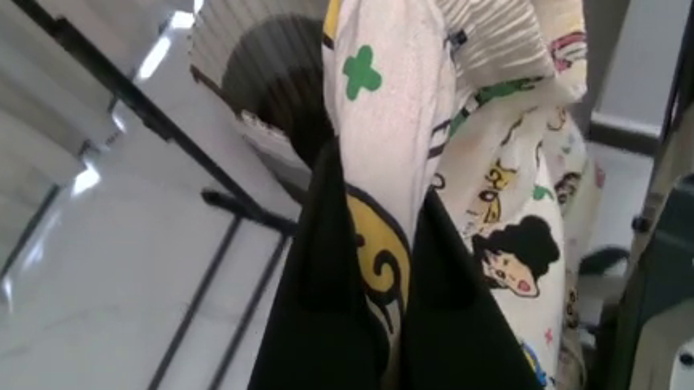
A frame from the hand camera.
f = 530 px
estimated 3D distance, point column 269, row 220 to point column 42, row 159 (m): 0.69
point column 42, row 159 distance from viewpoint (m): 1.40
Euclidean point column 301, row 37–point column 102, row 389 (m): 0.96
point column 606, row 28 depth from viewpoint (m): 1.30
more remote of point column 55, row 175 and point column 241, row 339: point column 55, row 175
point column 269, row 220 camera distance (m): 1.27
